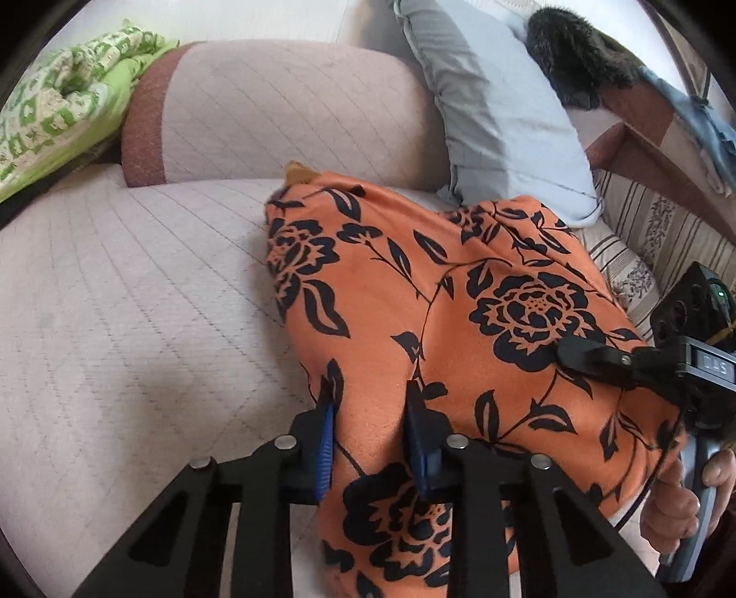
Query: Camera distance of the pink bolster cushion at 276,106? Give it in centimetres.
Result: About 28.3 centimetres.
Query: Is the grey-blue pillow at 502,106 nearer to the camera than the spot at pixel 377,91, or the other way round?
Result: the grey-blue pillow at 502,106
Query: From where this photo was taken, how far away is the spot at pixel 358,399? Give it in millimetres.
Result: I'd say 102 millimetres.
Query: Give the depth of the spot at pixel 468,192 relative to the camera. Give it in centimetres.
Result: Its depth is about 33.3 centimetres.
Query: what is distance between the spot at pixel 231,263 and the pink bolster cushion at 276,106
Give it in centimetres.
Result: The distance is about 24.3 centimetres.
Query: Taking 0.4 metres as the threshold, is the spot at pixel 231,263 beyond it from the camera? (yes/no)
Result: no
